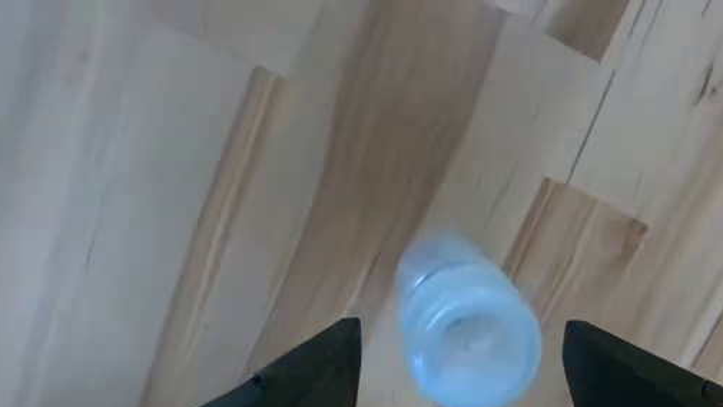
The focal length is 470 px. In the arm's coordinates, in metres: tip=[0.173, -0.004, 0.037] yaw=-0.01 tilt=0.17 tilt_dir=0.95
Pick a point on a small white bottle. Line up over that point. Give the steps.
Small white bottle: at (470, 323)
Going straight down, the gripper lands at: (471, 341)
Error right in the image ≈ -0.001 m
Error up in the image ≈ 0.005 m
Image right, in the arm's axes = (cos(yaw), sin(yaw)) = (cos(-0.01), sin(-0.01)) = (1.000, -0.010)
Image up, in the arm's axes = (-sin(yaw), cos(yaw)) = (0.010, 1.000)
Move = error right × image right + error up × image up = -0.001 × (1.000, -0.010) + 0.005 × (0.010, 1.000) = (-0.001, 0.005) m
New position = tip + move = (0.173, -0.004) + (-0.001, 0.005) = (0.172, 0.001) m
Length of the move = √((-0.001)² + 0.005²) = 0.005 m
Already lined up (within 0.02 m)? 0.005 < 0.02, so yes
